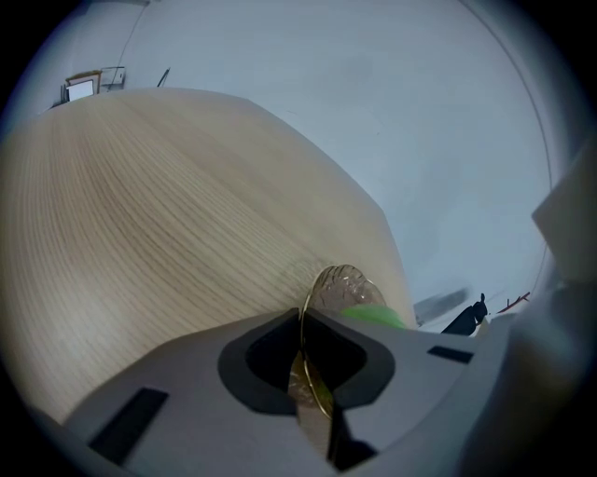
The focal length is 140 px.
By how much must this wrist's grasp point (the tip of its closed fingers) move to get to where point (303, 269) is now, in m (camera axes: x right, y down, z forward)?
(-0.003, -0.019, 0.043)

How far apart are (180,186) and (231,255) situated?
0.301ft

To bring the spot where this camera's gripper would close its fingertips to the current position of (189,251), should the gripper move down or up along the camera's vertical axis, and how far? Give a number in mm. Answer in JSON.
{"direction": "up", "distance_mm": 44}

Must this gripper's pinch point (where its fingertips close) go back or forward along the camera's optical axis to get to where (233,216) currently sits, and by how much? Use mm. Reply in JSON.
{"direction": "forward", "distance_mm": 26}

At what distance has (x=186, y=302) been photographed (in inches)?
2.91

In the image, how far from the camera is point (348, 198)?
41.2cm

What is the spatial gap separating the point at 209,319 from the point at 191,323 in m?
0.012

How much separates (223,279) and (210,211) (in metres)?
0.068

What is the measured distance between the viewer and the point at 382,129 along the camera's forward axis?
1.658 feet

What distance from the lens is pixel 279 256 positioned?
0.143 meters

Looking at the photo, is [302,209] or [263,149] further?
[263,149]

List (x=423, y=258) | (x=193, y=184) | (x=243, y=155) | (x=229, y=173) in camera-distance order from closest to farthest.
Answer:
(x=193, y=184) < (x=229, y=173) < (x=243, y=155) < (x=423, y=258)

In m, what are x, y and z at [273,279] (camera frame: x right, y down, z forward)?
(-0.023, 0.038, 0.124)

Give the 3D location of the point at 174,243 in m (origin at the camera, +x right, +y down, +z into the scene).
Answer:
(-0.095, 0.004, 0.088)

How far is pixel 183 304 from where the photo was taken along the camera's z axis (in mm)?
72

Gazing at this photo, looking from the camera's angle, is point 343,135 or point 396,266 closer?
point 396,266

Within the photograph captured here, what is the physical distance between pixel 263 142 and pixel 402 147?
0.665 meters

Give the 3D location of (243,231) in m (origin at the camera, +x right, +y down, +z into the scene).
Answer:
(-0.054, -0.007, 0.134)

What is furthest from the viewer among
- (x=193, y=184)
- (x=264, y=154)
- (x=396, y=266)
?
(x=396, y=266)

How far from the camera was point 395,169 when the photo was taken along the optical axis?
59.0 cm

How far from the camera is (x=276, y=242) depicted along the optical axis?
0.151 metres

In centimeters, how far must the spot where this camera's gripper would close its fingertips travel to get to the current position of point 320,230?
12.8

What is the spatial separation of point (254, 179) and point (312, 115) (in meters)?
0.657

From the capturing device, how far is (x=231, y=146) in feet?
0.670

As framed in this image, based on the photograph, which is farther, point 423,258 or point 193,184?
point 423,258

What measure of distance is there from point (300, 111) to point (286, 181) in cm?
62.5

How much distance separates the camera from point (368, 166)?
2.074ft
